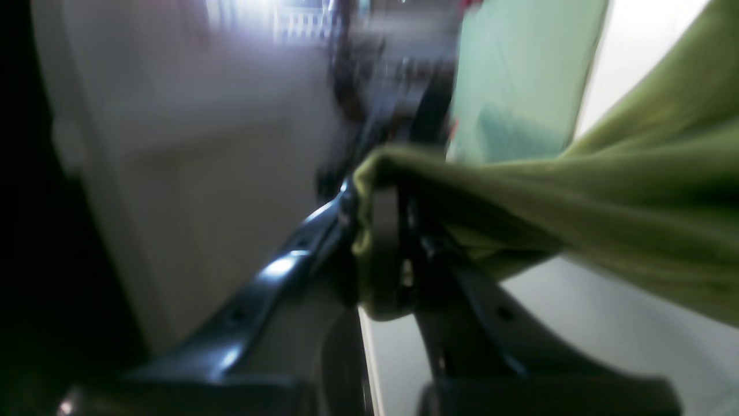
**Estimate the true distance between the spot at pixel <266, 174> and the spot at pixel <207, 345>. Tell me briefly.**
Best guess: 2.88 m.

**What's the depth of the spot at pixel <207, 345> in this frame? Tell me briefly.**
Depth: 0.06 m.

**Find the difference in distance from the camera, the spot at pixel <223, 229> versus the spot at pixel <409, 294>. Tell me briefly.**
2.58 m more distance.

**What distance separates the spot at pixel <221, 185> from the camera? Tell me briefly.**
About 2.60 m.

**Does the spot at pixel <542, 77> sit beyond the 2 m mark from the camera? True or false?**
false

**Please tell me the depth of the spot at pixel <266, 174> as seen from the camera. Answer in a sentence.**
I'd say 2.76 m.

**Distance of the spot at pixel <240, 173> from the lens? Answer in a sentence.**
The camera is 2.65 m from the spot at pixel <240, 173>.

